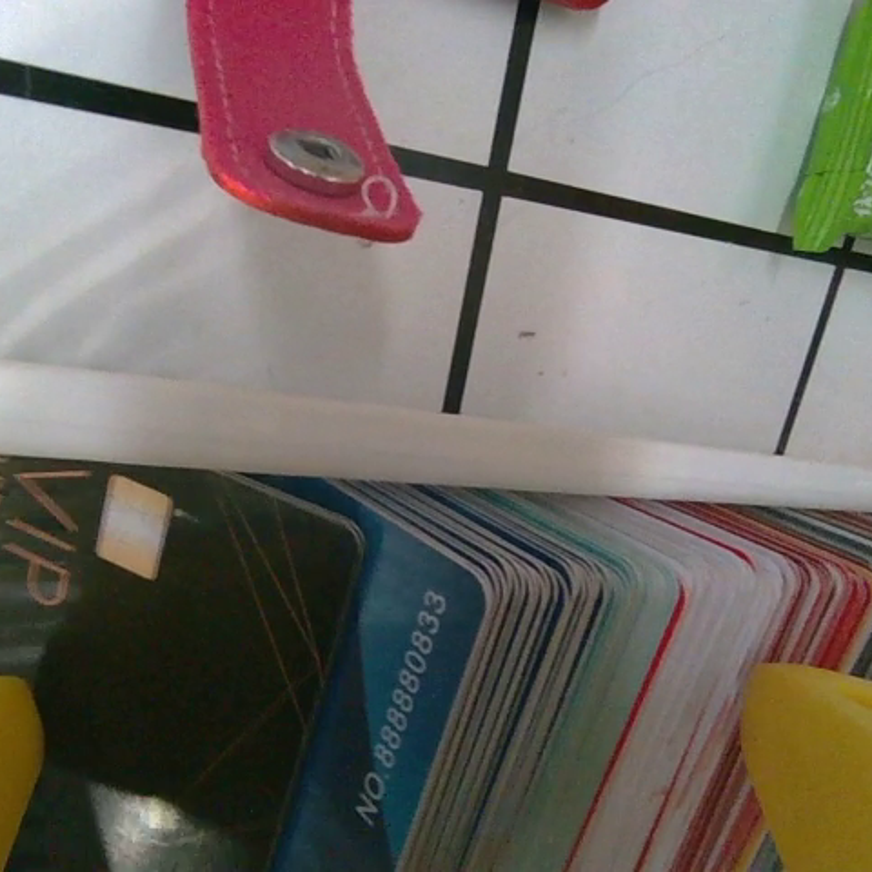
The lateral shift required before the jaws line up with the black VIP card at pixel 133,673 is 29 millimetres to the left.
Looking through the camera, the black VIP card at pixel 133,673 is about 82 millimetres away.
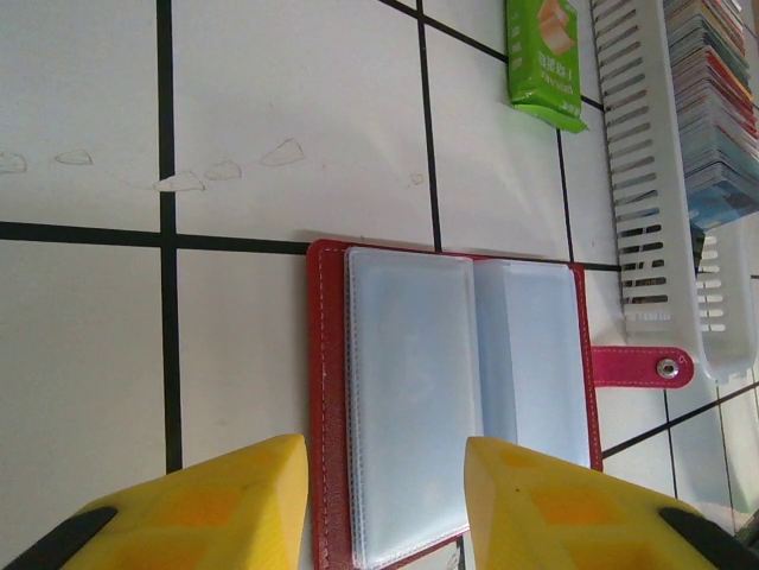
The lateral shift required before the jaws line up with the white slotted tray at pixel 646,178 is 147 millimetres to the right.
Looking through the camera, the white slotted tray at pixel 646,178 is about 258 millimetres away.
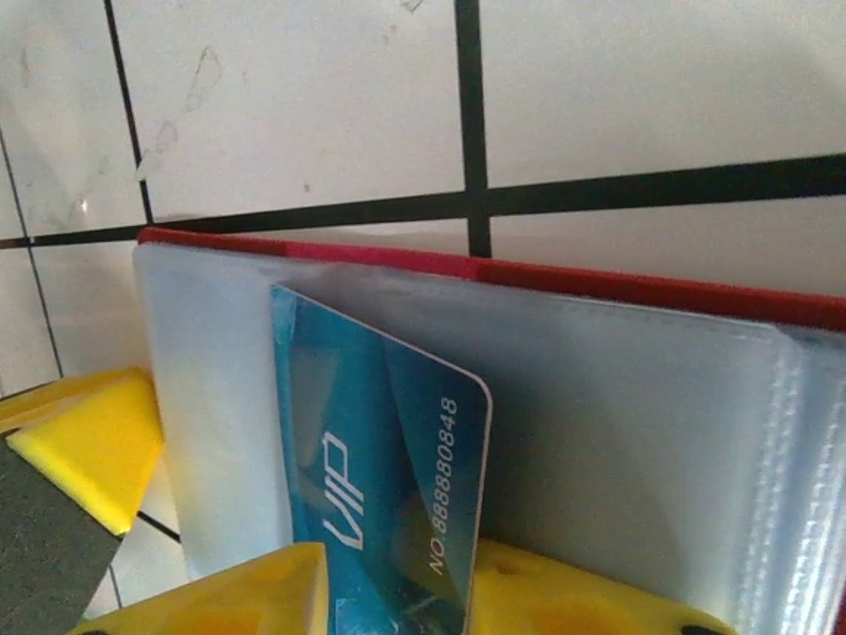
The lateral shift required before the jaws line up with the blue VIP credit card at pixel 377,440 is 2 millimetres to the left.
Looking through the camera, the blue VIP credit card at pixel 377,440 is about 83 millimetres away.
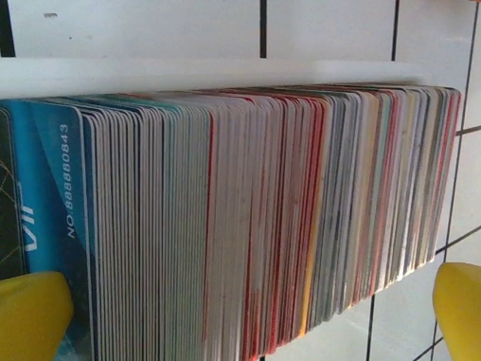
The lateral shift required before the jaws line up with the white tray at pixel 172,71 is 27 millimetres to the left.
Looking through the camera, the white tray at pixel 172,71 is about 144 millimetres away.
